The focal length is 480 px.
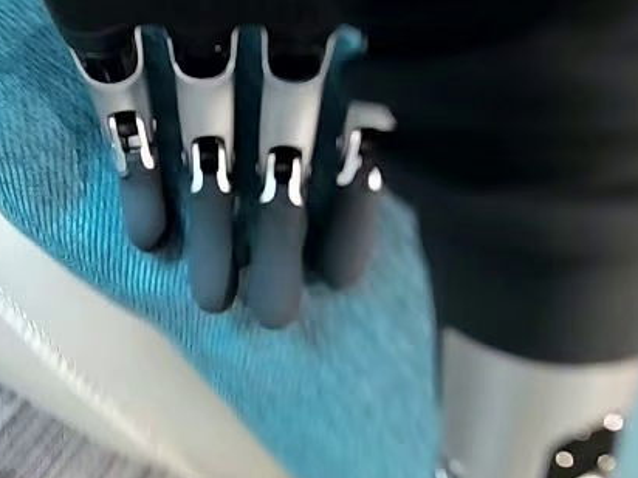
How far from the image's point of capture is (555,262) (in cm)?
6.6

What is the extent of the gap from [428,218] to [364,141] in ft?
0.126

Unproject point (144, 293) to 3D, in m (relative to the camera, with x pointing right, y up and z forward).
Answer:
(-0.056, -0.017, 0.151)

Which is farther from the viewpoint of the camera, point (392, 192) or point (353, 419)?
point (353, 419)

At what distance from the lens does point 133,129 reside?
128 mm

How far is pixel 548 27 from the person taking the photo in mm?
56

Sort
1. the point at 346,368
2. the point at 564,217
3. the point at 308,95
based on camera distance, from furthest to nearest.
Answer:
the point at 346,368
the point at 308,95
the point at 564,217

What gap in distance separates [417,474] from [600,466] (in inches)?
3.93

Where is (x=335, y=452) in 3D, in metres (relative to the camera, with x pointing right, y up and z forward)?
(0.005, -0.075, 0.169)

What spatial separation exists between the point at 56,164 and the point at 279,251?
7.7 cm

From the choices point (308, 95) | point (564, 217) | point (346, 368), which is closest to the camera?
point (564, 217)

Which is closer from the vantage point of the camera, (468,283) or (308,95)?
(468,283)

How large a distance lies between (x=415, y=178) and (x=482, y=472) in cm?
5.4

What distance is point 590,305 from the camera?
0.068 m

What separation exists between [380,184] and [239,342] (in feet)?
0.245

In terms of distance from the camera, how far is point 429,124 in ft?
0.221

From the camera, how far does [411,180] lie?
7.3 cm

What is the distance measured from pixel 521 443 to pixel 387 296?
7.3 centimetres

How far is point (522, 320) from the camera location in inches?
2.84

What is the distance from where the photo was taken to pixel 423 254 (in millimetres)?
82

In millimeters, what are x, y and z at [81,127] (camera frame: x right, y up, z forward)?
(-73, 34, 145)

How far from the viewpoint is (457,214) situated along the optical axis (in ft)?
0.230
